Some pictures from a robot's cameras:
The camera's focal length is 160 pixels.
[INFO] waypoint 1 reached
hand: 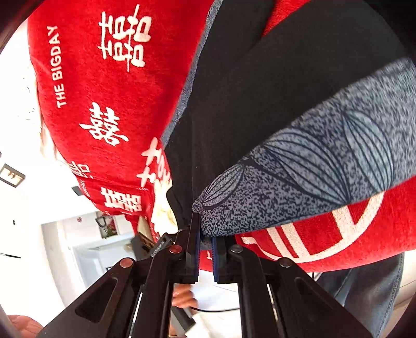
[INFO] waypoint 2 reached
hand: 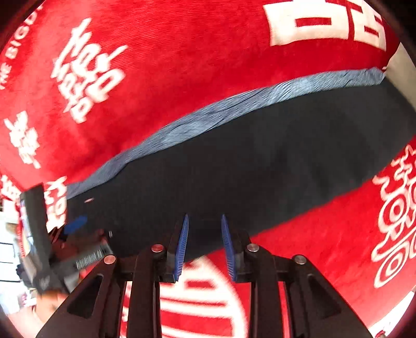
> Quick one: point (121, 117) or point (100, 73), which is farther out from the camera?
Point (121, 117)
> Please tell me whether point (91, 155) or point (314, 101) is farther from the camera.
Point (91, 155)
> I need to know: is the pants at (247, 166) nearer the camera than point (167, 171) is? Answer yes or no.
Yes
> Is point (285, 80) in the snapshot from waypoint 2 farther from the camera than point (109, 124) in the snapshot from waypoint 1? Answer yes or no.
No
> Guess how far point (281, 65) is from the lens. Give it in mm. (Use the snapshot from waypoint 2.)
162 mm
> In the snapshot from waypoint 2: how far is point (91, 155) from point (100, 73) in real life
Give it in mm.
208 mm
